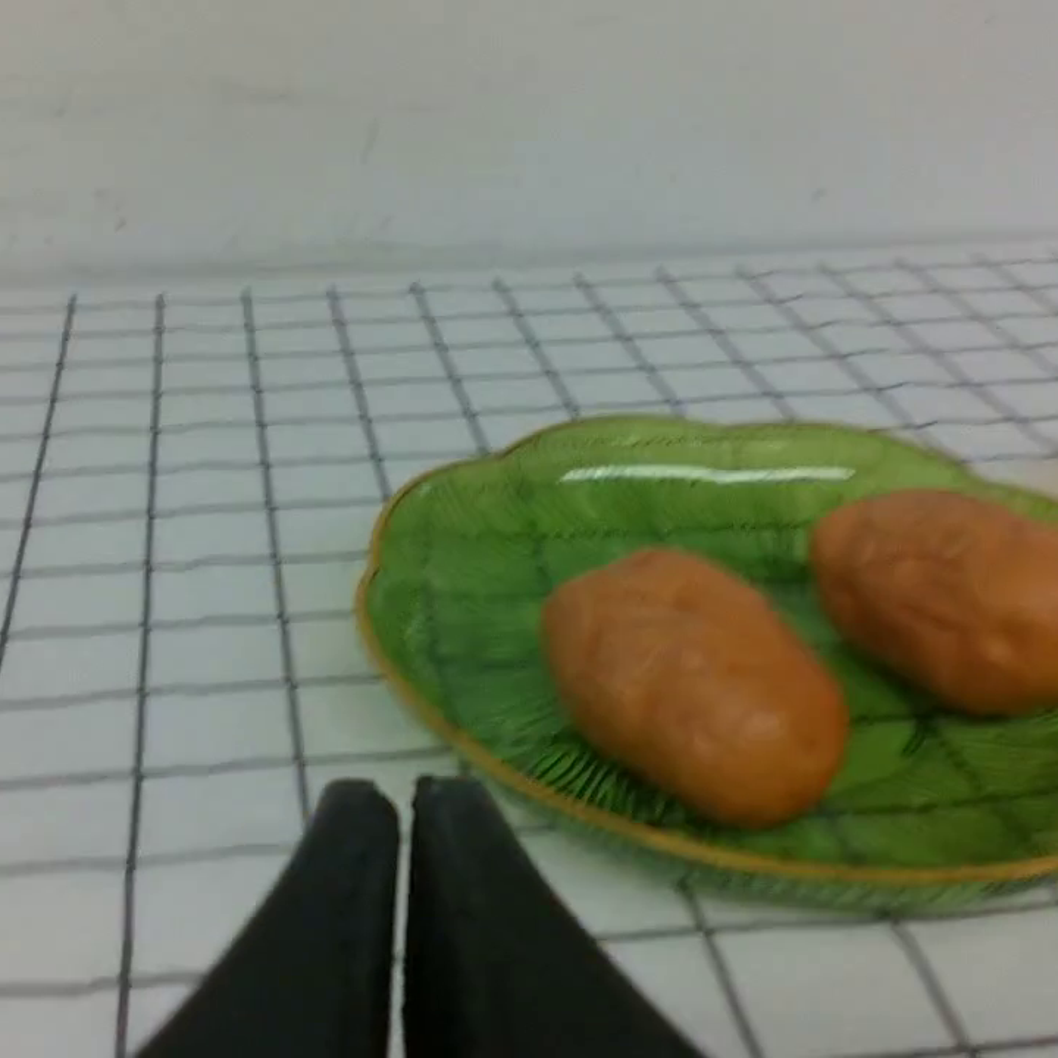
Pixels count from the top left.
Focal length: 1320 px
To look directly at the potatoes at pixel <695, 682>, should a person facing the camera head-on turn left or right?
left
If you swept your gaze across the photo from one side edge to the other, which edge, right or left, should you start from to reach the potatoes at pixel <695, 682> as early as possible?
right
